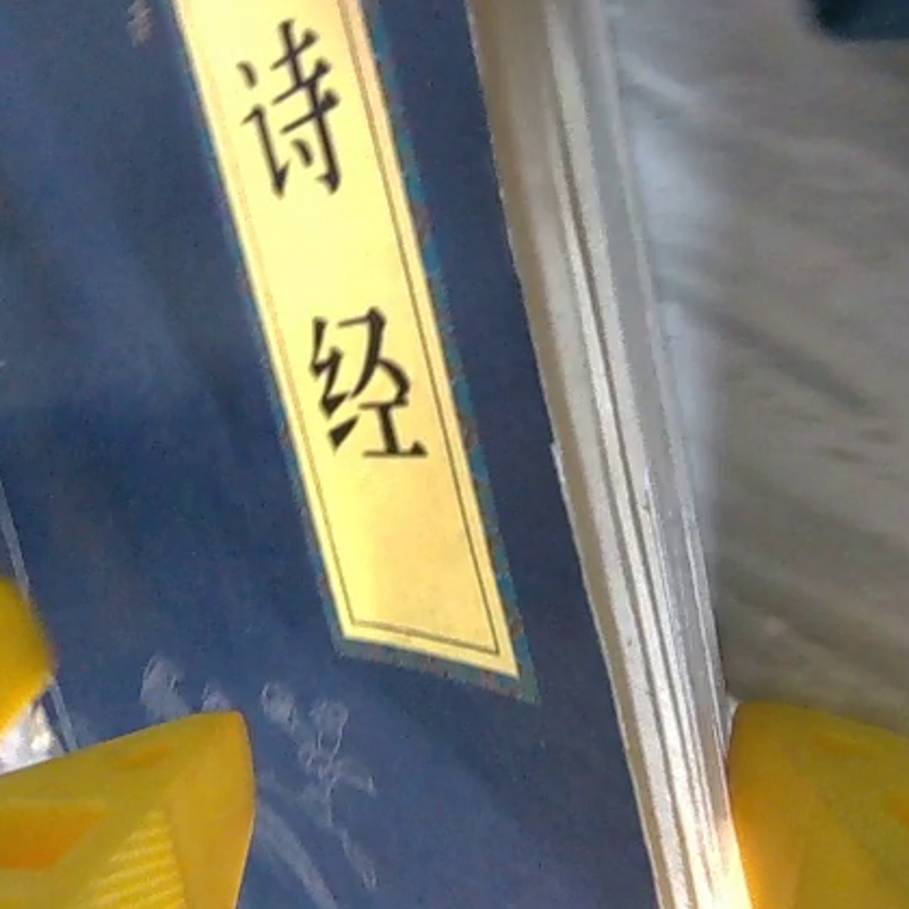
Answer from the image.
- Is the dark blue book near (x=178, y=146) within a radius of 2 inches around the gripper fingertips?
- Nope.
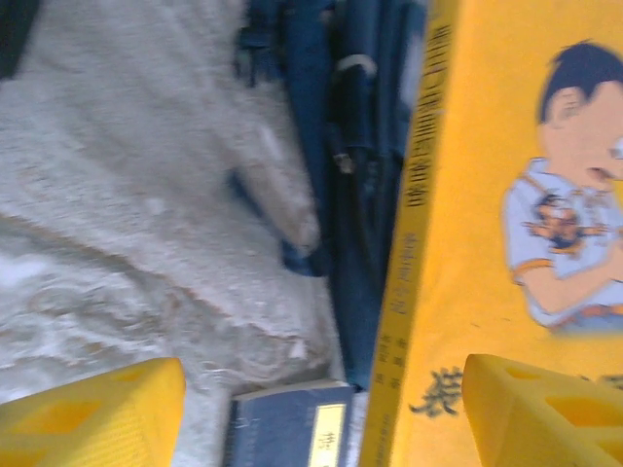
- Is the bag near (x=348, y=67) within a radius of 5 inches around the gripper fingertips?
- Nope.
